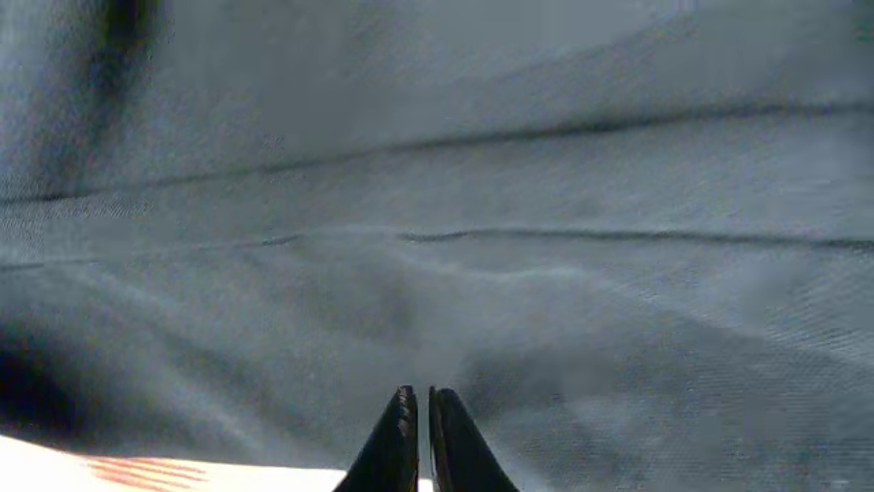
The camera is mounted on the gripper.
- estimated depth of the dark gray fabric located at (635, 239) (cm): 8.5
